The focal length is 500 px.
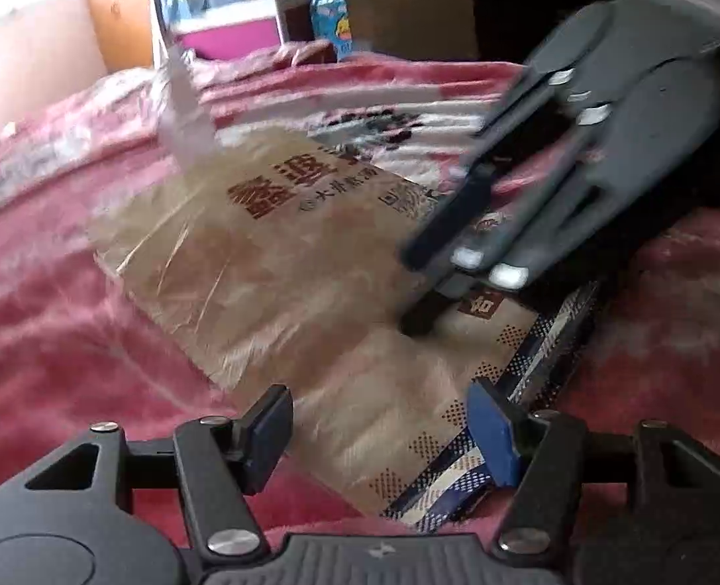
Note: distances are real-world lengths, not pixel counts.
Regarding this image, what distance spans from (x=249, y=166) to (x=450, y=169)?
118 millimetres

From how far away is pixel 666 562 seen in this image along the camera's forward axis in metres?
0.047

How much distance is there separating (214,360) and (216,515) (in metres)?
0.123

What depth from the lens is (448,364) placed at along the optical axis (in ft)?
0.547

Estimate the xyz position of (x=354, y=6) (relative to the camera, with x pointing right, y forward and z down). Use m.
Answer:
(-0.021, 1.116, -0.725)

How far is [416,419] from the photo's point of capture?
151 mm

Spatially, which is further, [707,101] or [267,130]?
[267,130]

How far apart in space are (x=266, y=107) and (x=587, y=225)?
1.139 feet

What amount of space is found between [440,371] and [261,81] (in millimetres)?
430

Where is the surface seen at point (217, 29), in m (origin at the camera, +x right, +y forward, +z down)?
(-0.600, 1.789, -1.080)

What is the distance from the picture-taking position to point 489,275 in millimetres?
149

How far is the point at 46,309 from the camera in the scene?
238 millimetres

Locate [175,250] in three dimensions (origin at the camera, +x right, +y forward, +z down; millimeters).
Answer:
(-89, 227, -20)

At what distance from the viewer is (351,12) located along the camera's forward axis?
3.721ft

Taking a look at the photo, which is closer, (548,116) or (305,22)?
(548,116)

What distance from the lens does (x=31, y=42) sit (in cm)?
242.7

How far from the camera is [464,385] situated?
0.158 meters

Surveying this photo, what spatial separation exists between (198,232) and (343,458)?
142 millimetres

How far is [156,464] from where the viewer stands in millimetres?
89

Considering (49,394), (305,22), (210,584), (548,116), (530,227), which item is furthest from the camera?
(305,22)

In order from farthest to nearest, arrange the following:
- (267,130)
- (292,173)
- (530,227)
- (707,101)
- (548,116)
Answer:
(267,130) > (292,173) > (548,116) > (530,227) > (707,101)

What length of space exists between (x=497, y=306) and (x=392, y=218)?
80 mm

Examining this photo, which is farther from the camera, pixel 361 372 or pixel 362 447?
pixel 361 372
